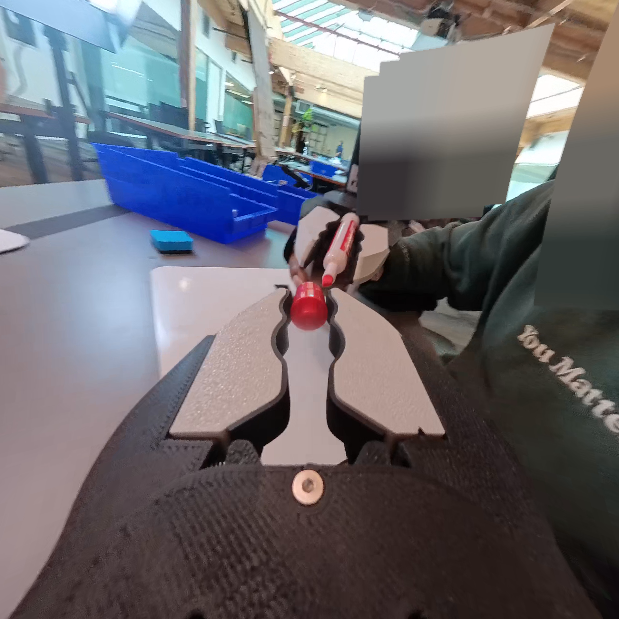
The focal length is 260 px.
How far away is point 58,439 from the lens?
162 mm

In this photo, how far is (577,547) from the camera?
0.168 m

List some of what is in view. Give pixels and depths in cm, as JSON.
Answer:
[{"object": "grey table", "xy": [67, 318], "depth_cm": 24.4}, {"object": "red marker cap", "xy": [308, 309], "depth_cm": 12.0}, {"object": "blue eraser", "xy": [171, 241], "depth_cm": 40.0}, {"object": "small whiteboard", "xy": [207, 301], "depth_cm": 32.4}]

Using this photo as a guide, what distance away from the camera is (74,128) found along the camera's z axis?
2.120 ft

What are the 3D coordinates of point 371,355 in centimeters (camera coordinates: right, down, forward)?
(2.0, 1.5, 8.6)

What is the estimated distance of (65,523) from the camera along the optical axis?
13.0 centimetres

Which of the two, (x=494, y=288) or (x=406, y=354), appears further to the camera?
(x=494, y=288)

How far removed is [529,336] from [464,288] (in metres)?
0.174

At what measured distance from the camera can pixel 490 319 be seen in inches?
12.71

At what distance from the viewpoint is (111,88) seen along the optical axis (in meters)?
4.642

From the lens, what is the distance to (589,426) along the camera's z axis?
0.182 m

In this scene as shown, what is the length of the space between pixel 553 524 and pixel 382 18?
583.1 centimetres

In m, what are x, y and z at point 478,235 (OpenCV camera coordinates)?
(0.248, -0.108, 0.380)

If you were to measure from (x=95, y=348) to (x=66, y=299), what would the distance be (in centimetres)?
8.9

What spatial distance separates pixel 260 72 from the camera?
3.281ft

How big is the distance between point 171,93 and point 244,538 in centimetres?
680.2

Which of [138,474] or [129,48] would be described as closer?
[138,474]

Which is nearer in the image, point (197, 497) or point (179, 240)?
point (197, 497)
